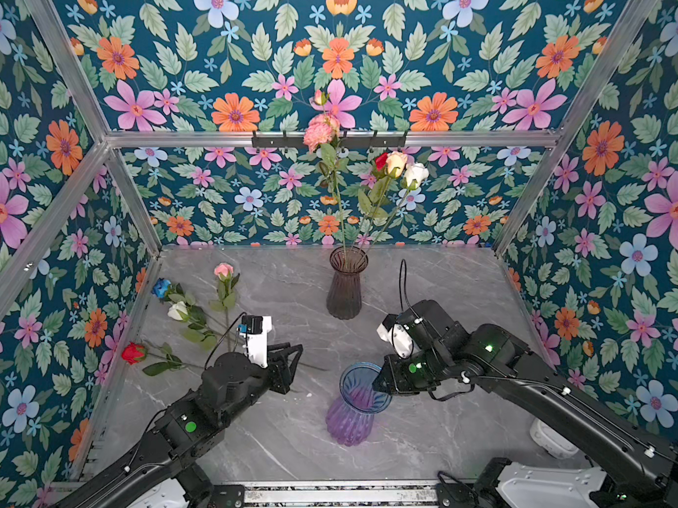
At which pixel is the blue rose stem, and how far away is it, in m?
(162, 289), 1.058 m
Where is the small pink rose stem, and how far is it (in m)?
(226, 301), 1.066 m
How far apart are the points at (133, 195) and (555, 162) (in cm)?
119.9
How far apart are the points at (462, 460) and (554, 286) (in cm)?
54.7
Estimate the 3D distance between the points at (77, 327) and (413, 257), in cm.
98.6
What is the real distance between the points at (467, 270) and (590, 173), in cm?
40.7
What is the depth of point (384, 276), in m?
1.153
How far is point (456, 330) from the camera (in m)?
0.545
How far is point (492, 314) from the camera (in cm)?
106.5
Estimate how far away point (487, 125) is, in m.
0.931
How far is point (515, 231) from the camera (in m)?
1.175
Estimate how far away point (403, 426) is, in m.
0.862
